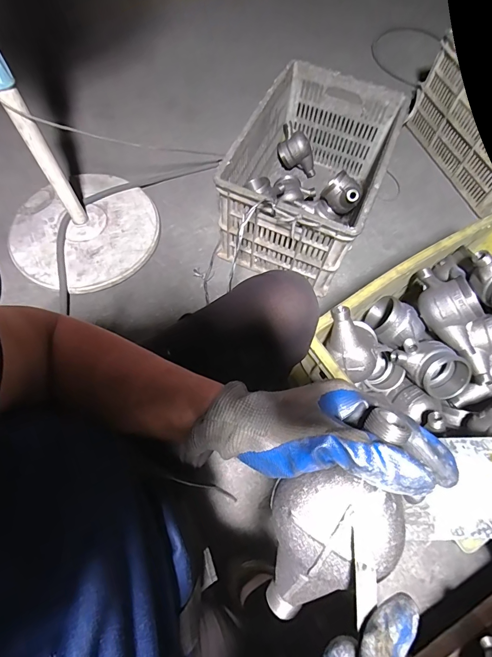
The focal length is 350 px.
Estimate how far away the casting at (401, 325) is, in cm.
63.7
